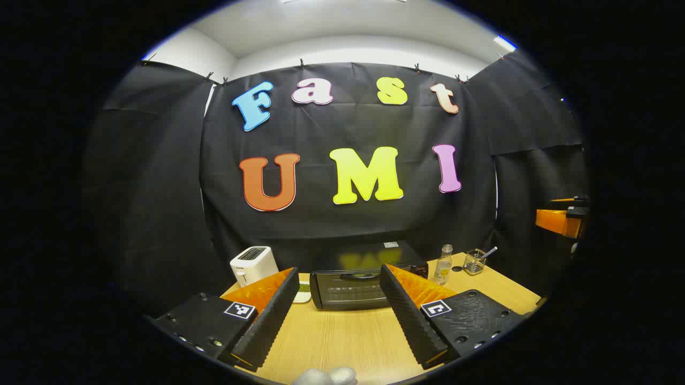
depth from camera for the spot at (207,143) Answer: 0.636 metres.
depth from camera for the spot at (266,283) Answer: 0.104 metres.
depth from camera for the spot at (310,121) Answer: 0.731 metres.
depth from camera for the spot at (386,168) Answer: 0.745 metres.
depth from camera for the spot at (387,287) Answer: 0.118 metres.
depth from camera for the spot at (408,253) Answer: 0.438 metres.
